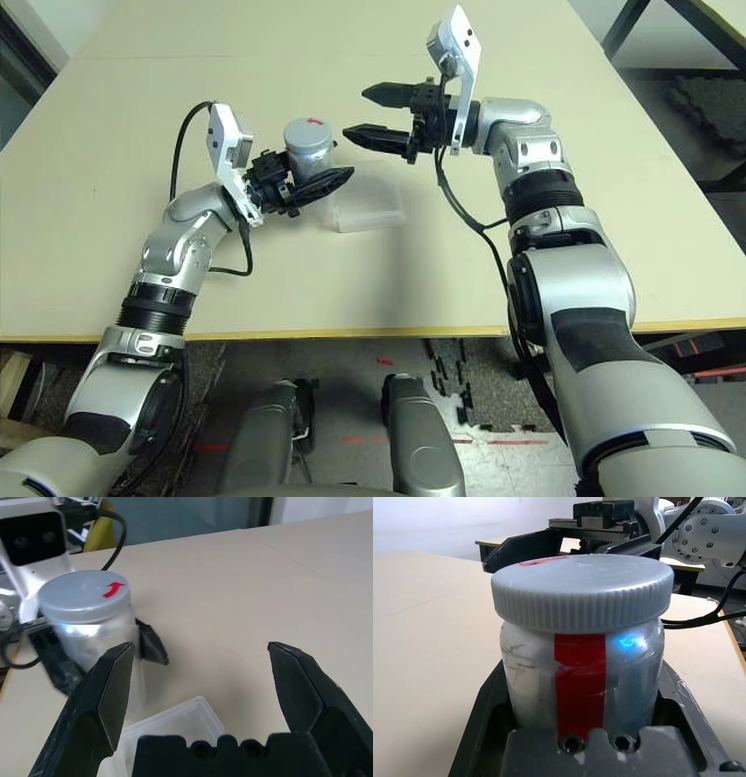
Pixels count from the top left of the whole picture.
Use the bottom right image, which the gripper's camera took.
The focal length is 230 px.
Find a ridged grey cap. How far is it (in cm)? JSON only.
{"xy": [581, 589], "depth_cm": 5.7}
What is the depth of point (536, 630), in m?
0.06
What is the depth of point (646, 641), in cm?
6.7
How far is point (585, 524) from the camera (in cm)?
18.3
